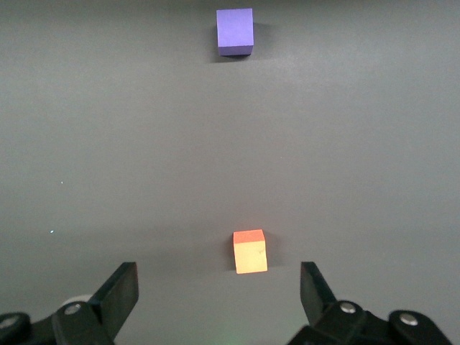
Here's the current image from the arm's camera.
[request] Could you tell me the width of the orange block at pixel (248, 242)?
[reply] Around 0.059 metres across.
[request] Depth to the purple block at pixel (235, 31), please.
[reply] 0.478 metres.
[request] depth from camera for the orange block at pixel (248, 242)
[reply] Somewhere near 0.530 metres.
